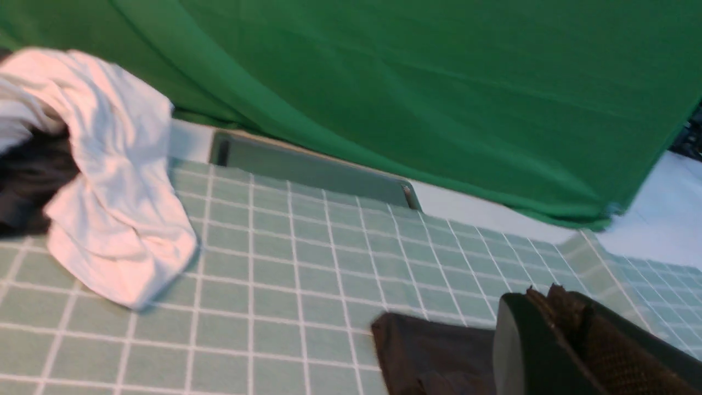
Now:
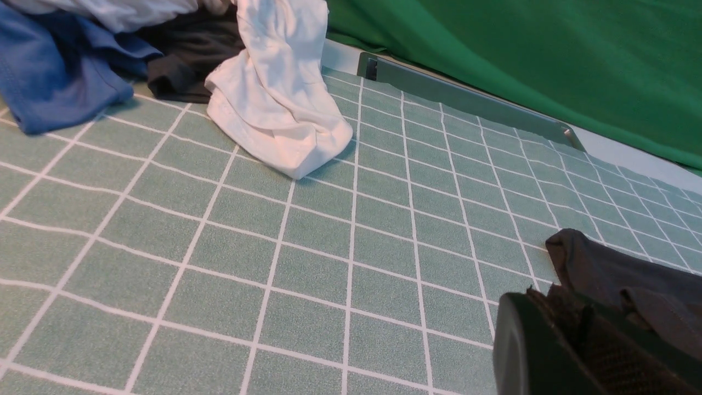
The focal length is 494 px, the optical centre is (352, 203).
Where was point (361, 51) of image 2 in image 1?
[214, 130]
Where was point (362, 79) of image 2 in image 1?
[212, 166]
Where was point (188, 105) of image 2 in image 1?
[28, 240]
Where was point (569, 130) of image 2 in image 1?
[408, 187]
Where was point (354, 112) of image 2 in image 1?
[202, 211]
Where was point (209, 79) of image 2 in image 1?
[46, 213]
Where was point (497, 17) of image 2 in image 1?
[338, 96]
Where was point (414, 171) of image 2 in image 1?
[257, 270]
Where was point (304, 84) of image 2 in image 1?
[149, 190]
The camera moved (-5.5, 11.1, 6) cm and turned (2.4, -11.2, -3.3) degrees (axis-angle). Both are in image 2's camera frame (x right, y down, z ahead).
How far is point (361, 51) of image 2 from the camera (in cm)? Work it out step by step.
Same point in image 1: (214, 130)
Lens distortion: small
Corrected for the turn = (214, 130) rotated by (-2.4, 11.2, 3.3) degrees = (318, 148)
Parallax in y = 148 - 51 = 97 px
Pixels from centre = 148 - 203 = -55 px
Depth = (focal length * move down - pixels from centre * move ahead) / parallax = (494 * 11.1 - (-55) * 6) / 97 = (5483.4 - (-330)) / 97 = 5813.4 / 97 = 59.9 cm
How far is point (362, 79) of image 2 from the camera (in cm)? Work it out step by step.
Same point in image 1: (212, 166)
Lens distortion: small
Corrected for the turn = (212, 166) rotated by (-2.4, 11.2, 3.3) degrees = (314, 183)
Parallax in y = 183 - 79 = 104 px
Pixels from centre = 183 - 203 = -20 px
Depth = (focal length * move down - pixels from centre * move ahead) / parallax = (494 * 11.1 - (-20) * 6) / 104 = (5483.4 - (-120)) / 104 = 5603.4 / 104 = 53.9 cm
